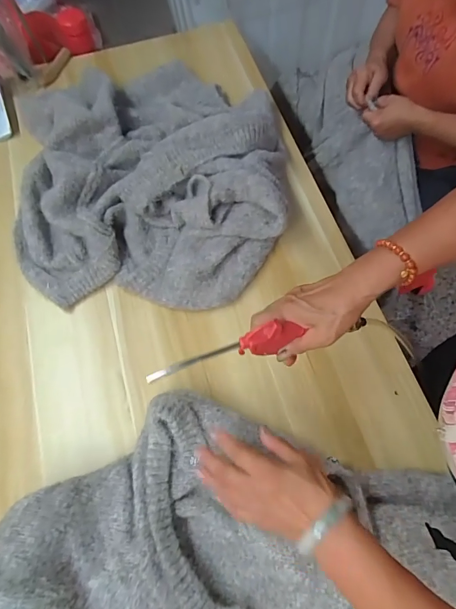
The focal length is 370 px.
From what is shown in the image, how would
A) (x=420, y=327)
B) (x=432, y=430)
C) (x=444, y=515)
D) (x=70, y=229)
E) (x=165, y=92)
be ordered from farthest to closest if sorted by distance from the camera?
1. (x=420, y=327)
2. (x=165, y=92)
3. (x=70, y=229)
4. (x=432, y=430)
5. (x=444, y=515)

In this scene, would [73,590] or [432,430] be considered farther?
[432,430]

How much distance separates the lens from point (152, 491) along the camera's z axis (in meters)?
0.463

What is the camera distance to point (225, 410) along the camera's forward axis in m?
0.492

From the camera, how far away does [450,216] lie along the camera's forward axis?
1.170ft

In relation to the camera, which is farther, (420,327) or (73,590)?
(420,327)

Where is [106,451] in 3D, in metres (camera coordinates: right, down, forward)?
(-0.171, 0.206, 0.522)

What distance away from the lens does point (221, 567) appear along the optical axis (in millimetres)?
463

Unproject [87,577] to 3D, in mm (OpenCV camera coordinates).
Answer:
(-153, 298, 408)

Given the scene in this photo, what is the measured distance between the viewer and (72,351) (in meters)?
0.564

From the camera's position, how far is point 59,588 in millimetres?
387

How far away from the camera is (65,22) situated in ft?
2.536

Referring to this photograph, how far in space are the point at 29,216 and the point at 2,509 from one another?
0.439 metres

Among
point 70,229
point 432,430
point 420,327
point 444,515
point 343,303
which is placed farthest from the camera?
point 420,327

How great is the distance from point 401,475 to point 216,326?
328 mm

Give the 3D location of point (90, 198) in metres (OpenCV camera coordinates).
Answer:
(-0.239, -0.184, 0.643)

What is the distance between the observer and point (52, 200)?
61.0 cm

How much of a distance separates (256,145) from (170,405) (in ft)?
1.441

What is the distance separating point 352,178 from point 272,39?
55.9 centimetres

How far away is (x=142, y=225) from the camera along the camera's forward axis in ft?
2.084

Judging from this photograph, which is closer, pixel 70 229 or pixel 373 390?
pixel 373 390

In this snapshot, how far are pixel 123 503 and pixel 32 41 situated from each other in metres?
0.866

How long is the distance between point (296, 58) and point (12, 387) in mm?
1143
